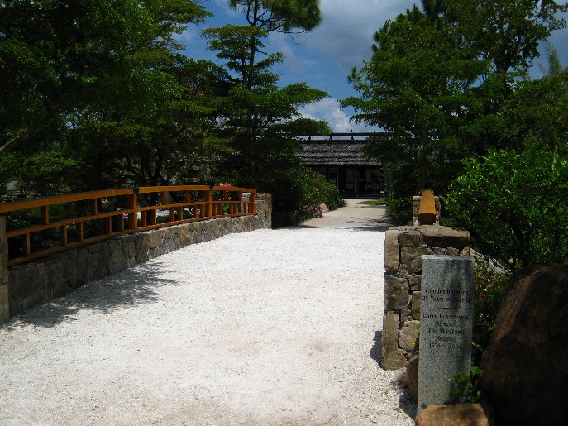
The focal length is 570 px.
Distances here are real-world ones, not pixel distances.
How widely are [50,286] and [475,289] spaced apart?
4.87m

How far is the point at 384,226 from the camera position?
60.1 feet

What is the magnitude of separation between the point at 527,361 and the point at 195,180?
17430mm

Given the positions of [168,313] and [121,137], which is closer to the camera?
[168,313]

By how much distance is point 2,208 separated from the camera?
594 cm

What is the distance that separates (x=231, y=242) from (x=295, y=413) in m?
8.66

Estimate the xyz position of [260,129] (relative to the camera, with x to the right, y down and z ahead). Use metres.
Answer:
(-0.75, -2.59, 17.73)

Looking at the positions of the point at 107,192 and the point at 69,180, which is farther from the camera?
the point at 69,180

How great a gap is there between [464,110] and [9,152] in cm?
1181

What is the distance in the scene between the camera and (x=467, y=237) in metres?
4.50

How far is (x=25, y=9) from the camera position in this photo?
19.6ft

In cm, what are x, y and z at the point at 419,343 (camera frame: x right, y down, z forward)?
(94, 90, 394)

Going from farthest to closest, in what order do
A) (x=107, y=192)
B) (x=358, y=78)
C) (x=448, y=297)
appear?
(x=358, y=78) → (x=107, y=192) → (x=448, y=297)

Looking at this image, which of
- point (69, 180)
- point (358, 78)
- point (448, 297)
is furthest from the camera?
point (358, 78)

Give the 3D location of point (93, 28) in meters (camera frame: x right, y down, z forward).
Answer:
(-2.17, -2.10, 6.48)

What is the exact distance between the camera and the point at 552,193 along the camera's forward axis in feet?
13.8

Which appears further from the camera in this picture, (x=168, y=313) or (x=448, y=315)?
(x=168, y=313)

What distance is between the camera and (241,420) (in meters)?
3.94

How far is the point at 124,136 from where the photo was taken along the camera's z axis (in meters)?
14.2

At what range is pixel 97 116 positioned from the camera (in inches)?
543

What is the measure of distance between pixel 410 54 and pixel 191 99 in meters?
6.43

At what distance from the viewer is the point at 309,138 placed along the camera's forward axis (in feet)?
115

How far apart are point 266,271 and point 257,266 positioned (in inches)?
18.3
